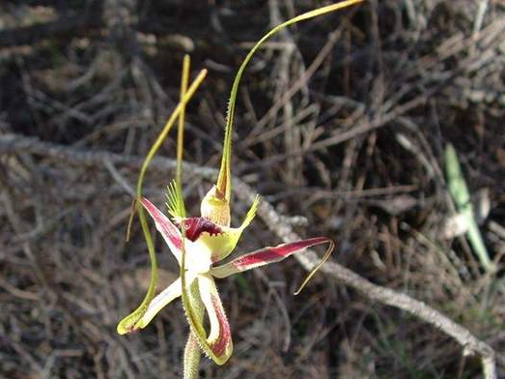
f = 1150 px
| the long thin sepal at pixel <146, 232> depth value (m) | 0.18 |
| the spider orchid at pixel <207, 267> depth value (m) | 0.18 |
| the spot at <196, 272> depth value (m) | 0.18 |
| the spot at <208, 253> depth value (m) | 0.18 |
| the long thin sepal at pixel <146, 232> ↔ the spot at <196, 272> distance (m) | 0.01 |
